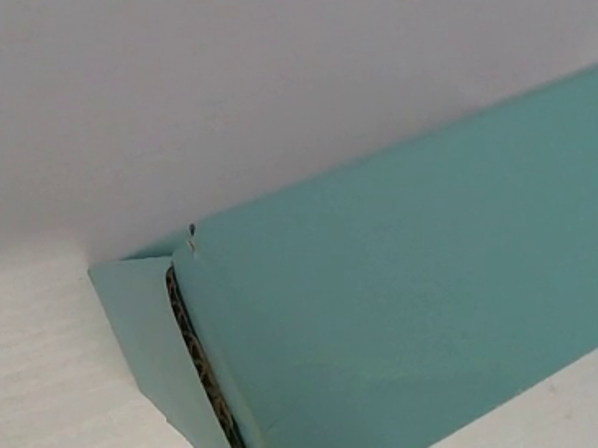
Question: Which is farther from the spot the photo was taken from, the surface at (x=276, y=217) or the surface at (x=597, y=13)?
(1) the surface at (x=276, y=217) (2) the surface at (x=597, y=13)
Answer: (2) the surface at (x=597, y=13)

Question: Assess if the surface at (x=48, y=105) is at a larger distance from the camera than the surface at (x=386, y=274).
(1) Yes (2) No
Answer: (1) Yes

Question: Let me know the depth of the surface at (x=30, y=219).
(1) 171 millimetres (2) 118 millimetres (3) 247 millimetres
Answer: (1) 171 millimetres

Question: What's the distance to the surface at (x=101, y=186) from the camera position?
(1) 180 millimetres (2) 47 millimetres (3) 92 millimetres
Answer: (1) 180 millimetres

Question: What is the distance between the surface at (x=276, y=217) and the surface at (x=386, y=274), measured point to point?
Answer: 18 millimetres

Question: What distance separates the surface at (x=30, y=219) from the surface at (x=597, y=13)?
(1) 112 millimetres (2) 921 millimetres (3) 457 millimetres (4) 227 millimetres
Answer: (4) 227 millimetres

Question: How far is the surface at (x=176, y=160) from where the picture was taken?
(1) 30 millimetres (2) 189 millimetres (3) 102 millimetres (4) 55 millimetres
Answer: (2) 189 millimetres

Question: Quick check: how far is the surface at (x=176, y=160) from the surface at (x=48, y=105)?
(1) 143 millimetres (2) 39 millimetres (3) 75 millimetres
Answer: (2) 39 millimetres

